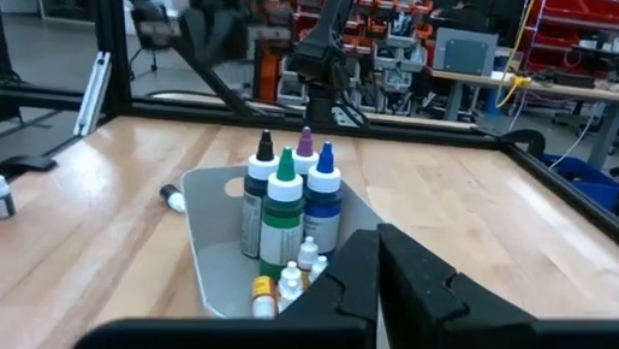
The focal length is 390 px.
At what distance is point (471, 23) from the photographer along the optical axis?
2117 mm

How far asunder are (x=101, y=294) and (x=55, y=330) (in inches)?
1.58

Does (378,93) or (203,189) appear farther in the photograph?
(378,93)

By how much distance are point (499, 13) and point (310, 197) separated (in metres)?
3.80

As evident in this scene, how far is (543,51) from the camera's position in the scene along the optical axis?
3.45 metres

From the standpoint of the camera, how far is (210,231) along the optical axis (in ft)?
1.23

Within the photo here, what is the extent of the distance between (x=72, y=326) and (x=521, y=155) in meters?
0.69

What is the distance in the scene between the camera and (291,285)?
28.7cm

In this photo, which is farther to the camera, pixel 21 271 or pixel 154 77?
pixel 154 77

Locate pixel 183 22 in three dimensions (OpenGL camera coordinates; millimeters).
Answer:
(-136, 165, -435)

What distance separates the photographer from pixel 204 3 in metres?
0.44

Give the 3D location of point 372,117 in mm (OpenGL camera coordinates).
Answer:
(127, 115, -785)

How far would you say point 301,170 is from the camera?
13.70 inches

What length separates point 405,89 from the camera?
2.07 m

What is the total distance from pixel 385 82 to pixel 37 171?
1786mm

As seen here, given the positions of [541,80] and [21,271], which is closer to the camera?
[21,271]

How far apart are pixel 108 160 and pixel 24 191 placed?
0.363 ft

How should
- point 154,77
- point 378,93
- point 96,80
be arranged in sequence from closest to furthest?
point 96,80 → point 378,93 → point 154,77

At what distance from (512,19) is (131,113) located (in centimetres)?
362.1

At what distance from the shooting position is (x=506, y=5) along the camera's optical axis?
3.37 meters

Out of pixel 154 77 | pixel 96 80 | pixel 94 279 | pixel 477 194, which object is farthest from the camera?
pixel 154 77

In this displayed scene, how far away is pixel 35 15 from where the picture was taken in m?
4.13

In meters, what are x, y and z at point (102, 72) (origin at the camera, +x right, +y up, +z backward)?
(-0.329, 0.163, -0.650)
